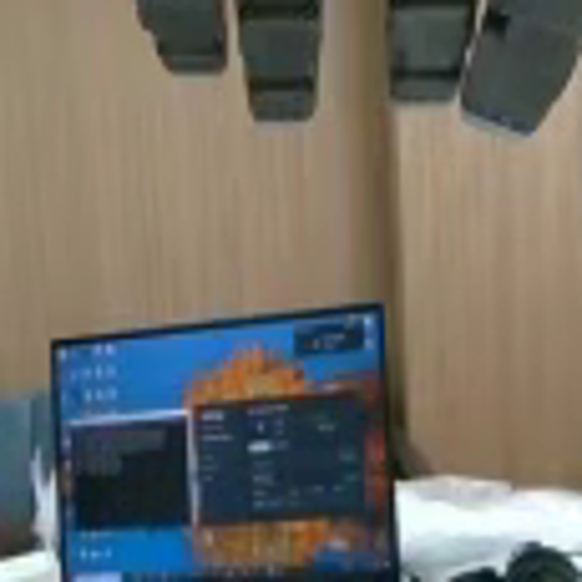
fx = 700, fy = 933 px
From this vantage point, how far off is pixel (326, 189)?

2.83 metres

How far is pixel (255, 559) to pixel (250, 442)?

0.14 metres

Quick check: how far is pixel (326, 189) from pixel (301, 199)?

0.11 metres

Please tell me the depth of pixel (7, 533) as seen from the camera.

2.40 metres

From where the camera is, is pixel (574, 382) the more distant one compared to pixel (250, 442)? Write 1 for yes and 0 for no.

1

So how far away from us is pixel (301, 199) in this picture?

2.82 metres

